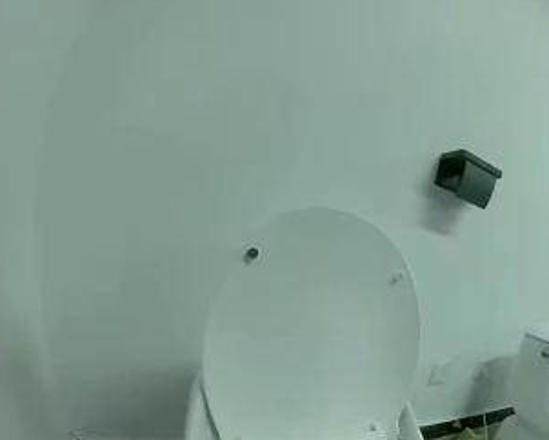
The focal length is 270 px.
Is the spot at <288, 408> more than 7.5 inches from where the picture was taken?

yes

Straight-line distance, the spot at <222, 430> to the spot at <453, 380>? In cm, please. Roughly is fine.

It's about 93 centimeters.

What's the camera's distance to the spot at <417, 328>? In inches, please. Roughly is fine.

Approximately 16 inches.

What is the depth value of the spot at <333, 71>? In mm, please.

About 732 millimeters from the camera.

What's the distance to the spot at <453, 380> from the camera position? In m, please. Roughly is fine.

The depth is 0.78 meters.

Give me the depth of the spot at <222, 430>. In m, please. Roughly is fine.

0.36 meters.

